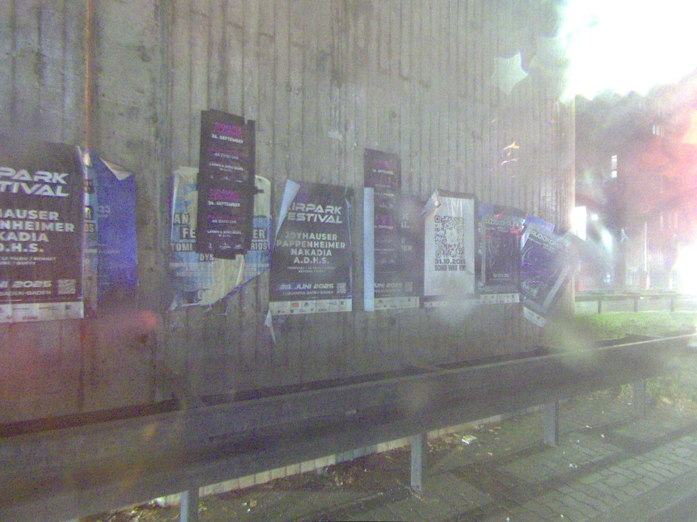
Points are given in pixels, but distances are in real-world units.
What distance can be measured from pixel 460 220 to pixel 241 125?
1892 millimetres

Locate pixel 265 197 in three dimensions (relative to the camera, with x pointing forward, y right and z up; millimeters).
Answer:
(2700, -520, 379)

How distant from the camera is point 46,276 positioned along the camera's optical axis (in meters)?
2.13

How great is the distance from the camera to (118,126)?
7.69 ft

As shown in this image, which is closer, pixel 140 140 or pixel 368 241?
pixel 140 140

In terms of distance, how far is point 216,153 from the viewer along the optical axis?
2552 mm

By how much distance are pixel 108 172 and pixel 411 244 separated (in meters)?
2.02

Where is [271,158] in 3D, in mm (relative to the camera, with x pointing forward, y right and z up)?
(2715, -480, 619)

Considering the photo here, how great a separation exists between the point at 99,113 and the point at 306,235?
1298mm

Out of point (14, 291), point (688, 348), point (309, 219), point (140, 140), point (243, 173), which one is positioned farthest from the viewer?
point (688, 348)

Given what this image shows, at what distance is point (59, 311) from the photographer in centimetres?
215

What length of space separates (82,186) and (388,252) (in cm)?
193

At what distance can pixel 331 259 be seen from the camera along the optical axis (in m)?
2.93

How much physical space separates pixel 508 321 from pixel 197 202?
9.24 feet

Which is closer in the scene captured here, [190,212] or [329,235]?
[190,212]

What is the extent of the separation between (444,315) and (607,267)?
44.6 m

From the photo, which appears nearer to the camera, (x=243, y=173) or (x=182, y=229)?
(x=182, y=229)

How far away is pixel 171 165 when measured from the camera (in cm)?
243

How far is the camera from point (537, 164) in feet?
13.5

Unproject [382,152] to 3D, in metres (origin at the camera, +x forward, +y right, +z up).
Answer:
(3.14, 0.25, 0.77)

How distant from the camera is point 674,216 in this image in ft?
153

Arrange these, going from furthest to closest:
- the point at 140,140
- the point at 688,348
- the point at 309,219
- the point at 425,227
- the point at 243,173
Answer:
the point at 688,348 → the point at 425,227 → the point at 309,219 → the point at 243,173 → the point at 140,140

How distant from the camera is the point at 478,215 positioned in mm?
3627
